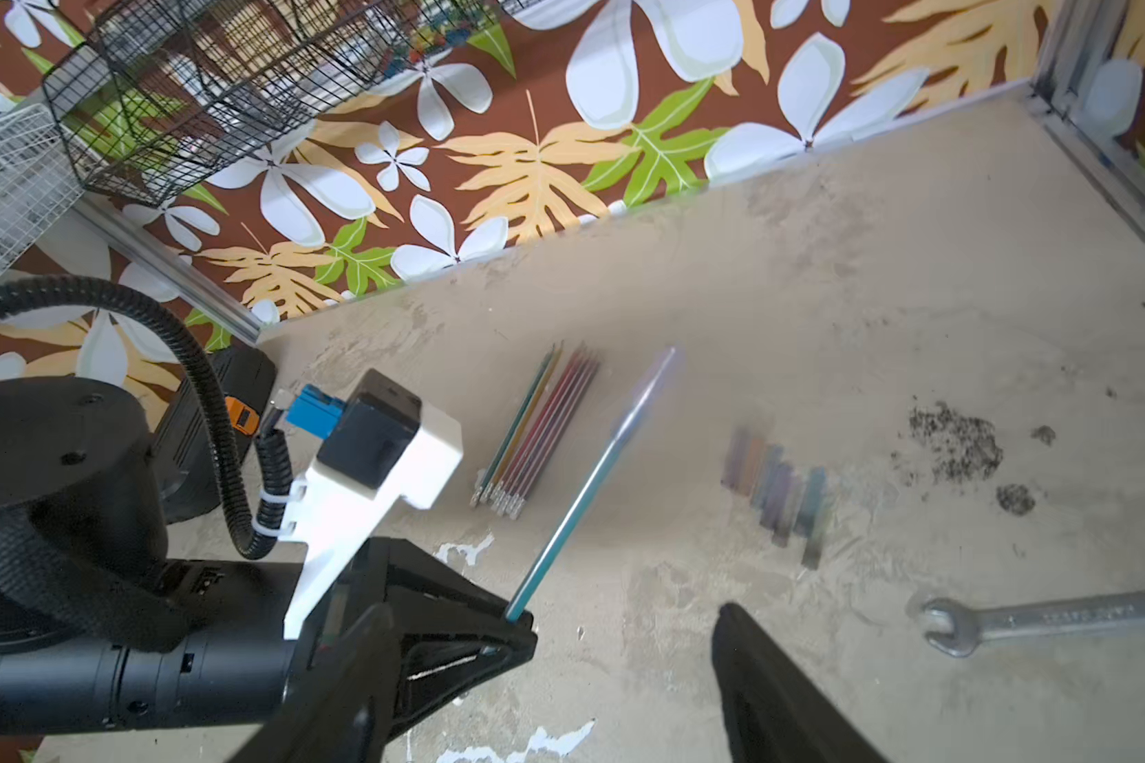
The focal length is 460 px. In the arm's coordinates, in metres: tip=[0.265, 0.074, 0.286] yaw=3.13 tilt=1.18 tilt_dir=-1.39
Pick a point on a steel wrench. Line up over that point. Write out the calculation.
Steel wrench: at (1066, 614)
Where the gripper would land: (734, 722)
Offset right in the image: about 0.188 m
Offset up in the image: about 0.043 m
Image right, in the arm's axes = (cos(yaw), sin(yaw)) = (cos(3.13), sin(3.13)) = (-1.000, 0.012)
Image up, in the arm's axes = (-sin(yaw), cos(yaw)) = (-0.012, -1.000)
Move = offset right * image right + offset up * image up = 0.188 * (-1.000, 0.012) + 0.043 * (-0.012, -1.000) = (-0.189, -0.041) m
Goal = tip + move = (0.265, 0.074) + (-0.189, -0.041) = (0.076, 0.033) m
Distance to move = sqrt((-0.189)^2 + (-0.041)^2) = 0.193 m
Lined up already (within 0.02 m)? 0.193 >= 0.02, so no
